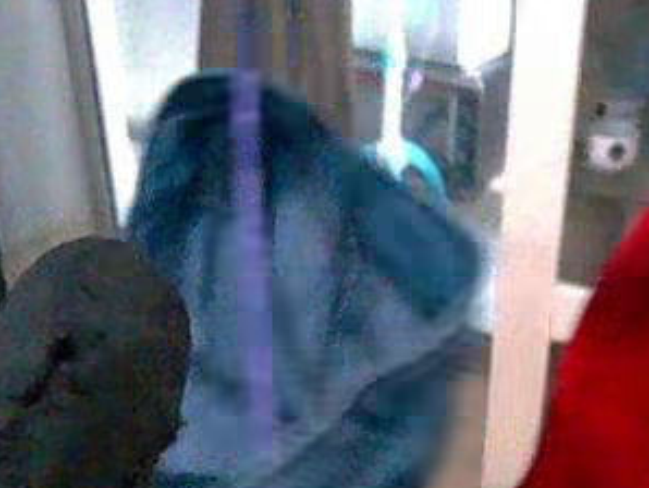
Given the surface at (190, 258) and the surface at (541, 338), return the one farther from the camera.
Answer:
Looks like the surface at (541, 338).
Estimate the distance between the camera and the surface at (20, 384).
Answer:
Looks like 2.9 in.
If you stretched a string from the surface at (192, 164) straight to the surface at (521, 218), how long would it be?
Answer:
It comes to 22.4 in.
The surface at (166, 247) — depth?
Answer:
It's roughly 13.0 in from the lens.
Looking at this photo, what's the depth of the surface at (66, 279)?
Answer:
That's 3.4 in.
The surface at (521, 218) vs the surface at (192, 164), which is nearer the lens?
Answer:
The surface at (192, 164) is closer to the camera.
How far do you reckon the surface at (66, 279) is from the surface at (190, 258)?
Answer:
The distance is about 9.5 in.
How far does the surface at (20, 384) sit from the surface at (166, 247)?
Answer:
The distance is about 10.2 in.
